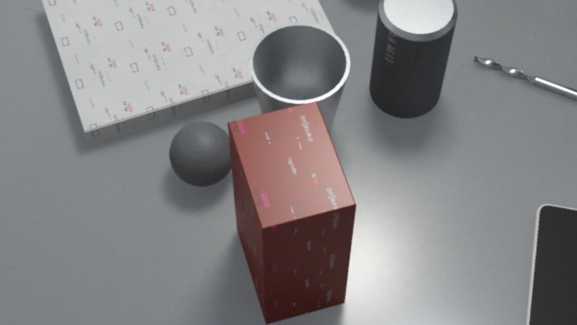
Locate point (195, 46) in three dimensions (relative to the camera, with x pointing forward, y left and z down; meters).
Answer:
(0.960, 0.087, -0.108)

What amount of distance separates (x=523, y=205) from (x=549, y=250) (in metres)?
0.05

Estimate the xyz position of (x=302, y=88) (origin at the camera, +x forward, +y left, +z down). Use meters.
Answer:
(0.941, -0.013, -0.068)

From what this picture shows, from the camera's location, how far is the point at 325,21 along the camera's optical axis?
0.98 meters

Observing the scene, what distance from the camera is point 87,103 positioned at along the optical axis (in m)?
0.93

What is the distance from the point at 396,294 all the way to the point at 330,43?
220 mm

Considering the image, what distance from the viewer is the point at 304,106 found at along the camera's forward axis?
75.3 centimetres

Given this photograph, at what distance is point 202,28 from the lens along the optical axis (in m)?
0.97

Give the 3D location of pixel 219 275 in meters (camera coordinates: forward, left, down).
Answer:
(0.866, 0.058, 0.095)

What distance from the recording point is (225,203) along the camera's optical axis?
2.959 ft

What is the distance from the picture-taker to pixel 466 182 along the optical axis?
91.4cm

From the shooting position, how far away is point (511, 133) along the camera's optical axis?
94.1cm

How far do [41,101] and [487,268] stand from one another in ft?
1.42

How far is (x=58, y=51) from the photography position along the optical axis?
0.99 metres

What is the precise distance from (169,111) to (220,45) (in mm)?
83

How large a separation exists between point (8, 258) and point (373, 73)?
35.9 centimetres

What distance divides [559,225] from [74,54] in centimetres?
46.3

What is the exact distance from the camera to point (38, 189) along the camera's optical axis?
90.9 cm
